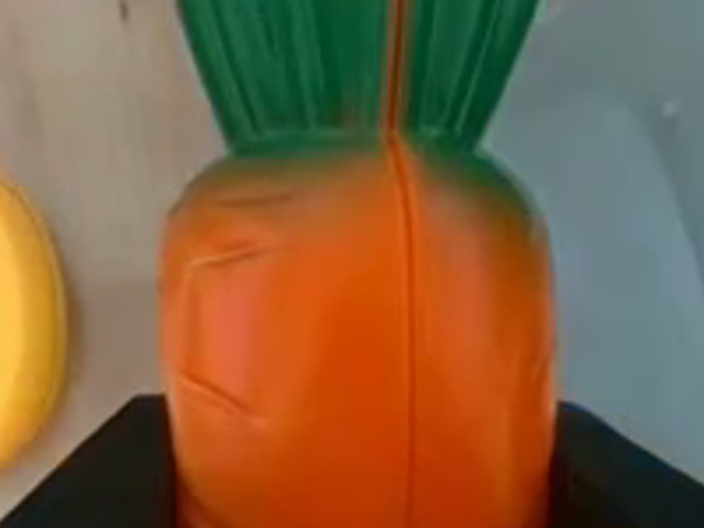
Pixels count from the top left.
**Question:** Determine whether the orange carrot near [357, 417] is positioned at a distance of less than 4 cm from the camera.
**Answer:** No

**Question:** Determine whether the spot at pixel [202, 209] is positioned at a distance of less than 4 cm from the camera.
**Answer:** No

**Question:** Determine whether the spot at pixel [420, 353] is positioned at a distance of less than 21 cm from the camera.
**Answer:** Yes

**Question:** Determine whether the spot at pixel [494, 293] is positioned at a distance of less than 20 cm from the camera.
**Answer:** Yes

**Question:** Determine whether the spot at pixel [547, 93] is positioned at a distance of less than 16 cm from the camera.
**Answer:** No

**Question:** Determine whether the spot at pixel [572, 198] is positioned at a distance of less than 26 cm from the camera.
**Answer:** No

